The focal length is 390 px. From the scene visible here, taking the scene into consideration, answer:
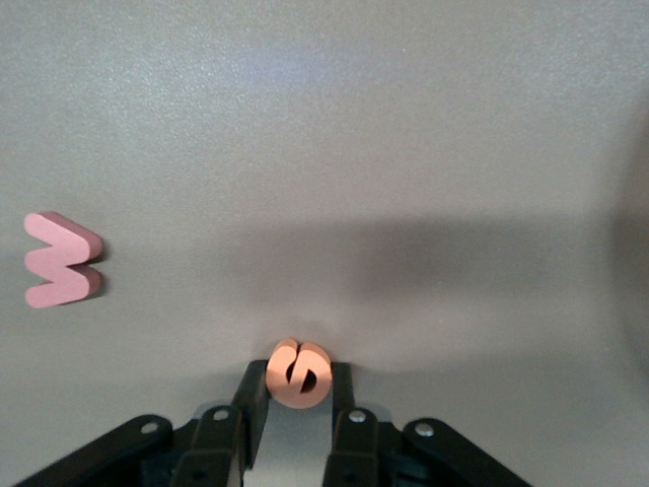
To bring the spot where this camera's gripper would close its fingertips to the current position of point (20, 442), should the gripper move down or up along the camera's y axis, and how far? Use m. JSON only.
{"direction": "down", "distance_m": 0.025}

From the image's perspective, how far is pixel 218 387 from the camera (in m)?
0.159

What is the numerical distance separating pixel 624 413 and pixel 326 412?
0.393 feet

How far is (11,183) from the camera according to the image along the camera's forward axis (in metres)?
0.147

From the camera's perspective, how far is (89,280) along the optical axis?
14.6cm

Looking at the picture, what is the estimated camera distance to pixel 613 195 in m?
0.141

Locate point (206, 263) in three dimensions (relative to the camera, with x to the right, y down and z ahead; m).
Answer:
(-0.046, 0.007, 0.150)

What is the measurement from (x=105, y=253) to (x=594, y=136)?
185mm

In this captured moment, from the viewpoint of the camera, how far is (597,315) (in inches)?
5.87

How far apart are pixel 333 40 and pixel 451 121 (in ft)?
0.164

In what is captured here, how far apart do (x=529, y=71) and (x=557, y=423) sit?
137mm

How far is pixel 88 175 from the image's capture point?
0.477 feet

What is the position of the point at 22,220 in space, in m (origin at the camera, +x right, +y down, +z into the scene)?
(-0.117, -0.009, 0.150)

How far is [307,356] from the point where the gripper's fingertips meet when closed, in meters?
0.025

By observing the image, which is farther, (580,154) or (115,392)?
(115,392)

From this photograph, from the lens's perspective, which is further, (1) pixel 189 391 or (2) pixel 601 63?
(1) pixel 189 391

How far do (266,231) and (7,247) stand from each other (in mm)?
102

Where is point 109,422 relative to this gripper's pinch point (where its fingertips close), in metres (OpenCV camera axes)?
(-0.081, 0.015, 0.000)

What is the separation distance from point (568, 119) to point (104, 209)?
17.2cm

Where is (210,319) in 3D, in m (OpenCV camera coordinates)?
(-0.046, 0.029, 0.154)

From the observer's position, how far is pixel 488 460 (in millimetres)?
97

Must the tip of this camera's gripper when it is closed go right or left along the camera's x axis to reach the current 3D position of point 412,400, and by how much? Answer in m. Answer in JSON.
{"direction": "right", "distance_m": 0.045}

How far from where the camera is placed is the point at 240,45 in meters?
0.136

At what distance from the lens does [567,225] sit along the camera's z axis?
14.3 centimetres
